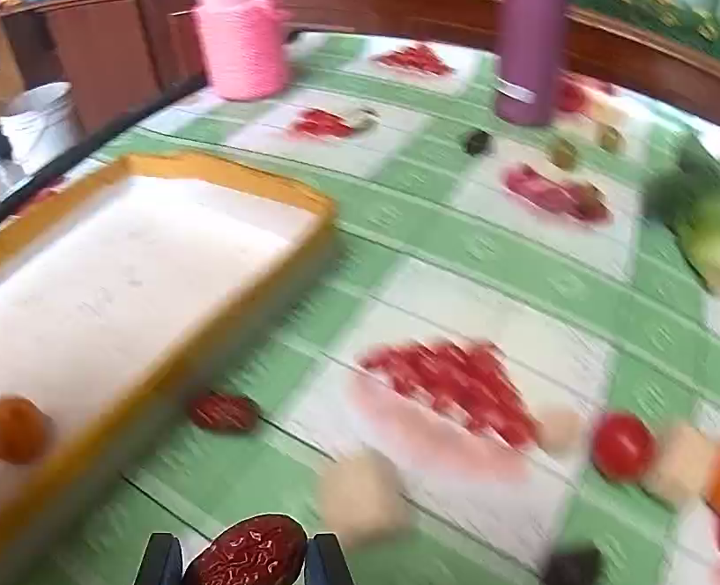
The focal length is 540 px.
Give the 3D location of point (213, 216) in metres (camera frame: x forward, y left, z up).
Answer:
(0.350, 0.095, 0.053)

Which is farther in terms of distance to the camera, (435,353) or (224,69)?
(224,69)

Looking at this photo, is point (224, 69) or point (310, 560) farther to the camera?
point (224, 69)

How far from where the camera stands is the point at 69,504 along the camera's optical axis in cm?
18.1

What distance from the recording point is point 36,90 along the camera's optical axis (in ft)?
5.636

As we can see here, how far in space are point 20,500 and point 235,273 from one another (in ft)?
0.596

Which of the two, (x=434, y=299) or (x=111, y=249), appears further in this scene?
(x=111, y=249)

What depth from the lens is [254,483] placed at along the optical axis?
0.704 feet

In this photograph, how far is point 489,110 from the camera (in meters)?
0.499

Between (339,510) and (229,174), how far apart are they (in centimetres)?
22.0

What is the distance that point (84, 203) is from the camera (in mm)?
345

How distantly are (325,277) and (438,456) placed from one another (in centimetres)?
12.5

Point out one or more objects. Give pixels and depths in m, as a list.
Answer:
- table (506, 315): 0.293 m
- purple flask (532, 11): 0.406 m

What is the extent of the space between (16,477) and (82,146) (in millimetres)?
330

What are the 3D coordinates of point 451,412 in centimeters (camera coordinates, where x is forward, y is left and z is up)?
(24.6, -4.4, -5.4)

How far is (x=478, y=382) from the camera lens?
25.9cm

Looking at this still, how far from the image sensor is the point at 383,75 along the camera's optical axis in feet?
1.820

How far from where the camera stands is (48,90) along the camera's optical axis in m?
1.746
